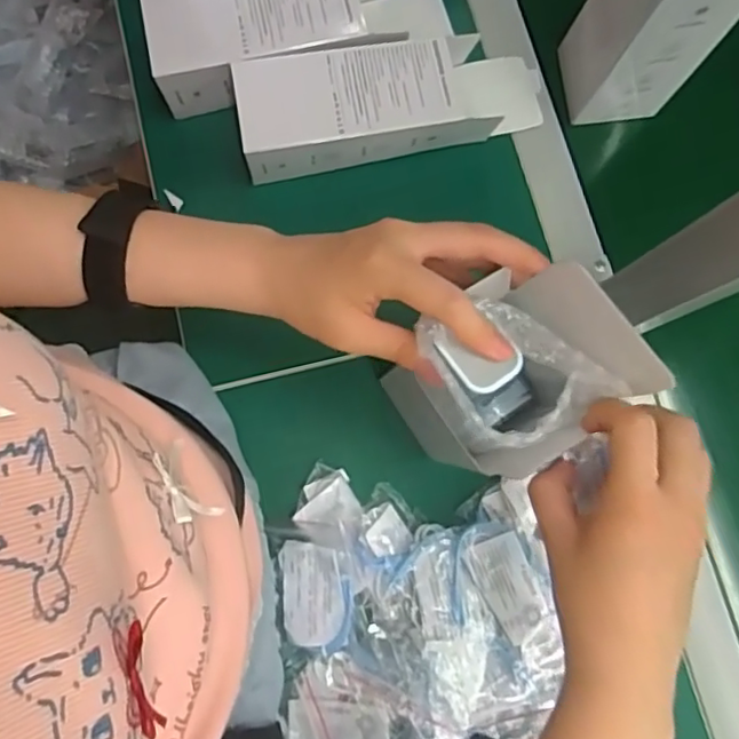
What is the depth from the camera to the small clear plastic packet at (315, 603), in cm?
46.8
